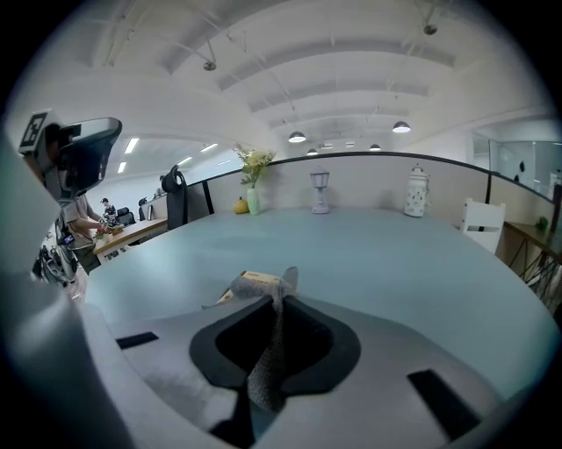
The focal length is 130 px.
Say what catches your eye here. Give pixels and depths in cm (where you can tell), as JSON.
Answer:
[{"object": "white jar", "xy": [415, 194]}, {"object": "cloth", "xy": [268, 365]}, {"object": "flower vase", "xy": [252, 198], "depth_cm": 59.9}, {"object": "calculator", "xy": [256, 279]}]

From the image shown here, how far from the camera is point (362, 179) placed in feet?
1.679

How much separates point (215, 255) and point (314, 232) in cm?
25.4

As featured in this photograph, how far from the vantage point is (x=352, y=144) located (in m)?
4.499

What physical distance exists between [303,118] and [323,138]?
140.2 centimetres

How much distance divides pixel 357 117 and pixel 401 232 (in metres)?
5.769

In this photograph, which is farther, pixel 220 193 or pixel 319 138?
pixel 319 138

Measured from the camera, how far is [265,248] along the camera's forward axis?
293 millimetres

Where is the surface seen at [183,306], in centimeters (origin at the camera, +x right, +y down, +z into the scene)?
(-13.7, 10.9, 14.6)

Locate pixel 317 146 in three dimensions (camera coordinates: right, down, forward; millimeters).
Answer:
(1610, -3571, 5091)

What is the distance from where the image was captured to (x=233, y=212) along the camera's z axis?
30.66 inches

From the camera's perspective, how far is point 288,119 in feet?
12.806

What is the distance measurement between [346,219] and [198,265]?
43.9cm

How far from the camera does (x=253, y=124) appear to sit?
11.741 ft

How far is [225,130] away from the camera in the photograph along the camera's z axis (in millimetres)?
2798

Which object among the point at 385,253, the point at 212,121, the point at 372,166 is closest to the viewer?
the point at 385,253

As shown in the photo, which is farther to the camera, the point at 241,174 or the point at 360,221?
the point at 241,174

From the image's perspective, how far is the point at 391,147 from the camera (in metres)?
3.969
